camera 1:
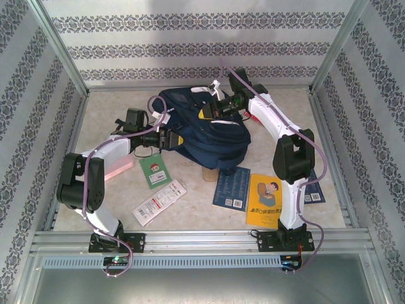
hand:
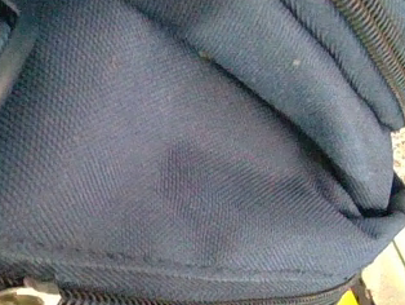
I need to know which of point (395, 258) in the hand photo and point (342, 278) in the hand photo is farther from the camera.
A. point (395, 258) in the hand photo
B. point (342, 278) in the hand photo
A
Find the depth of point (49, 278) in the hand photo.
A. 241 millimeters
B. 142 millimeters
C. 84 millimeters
C
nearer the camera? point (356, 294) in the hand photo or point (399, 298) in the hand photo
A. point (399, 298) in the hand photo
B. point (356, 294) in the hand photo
B
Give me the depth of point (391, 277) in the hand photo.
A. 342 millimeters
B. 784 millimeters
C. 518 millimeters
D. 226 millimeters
B
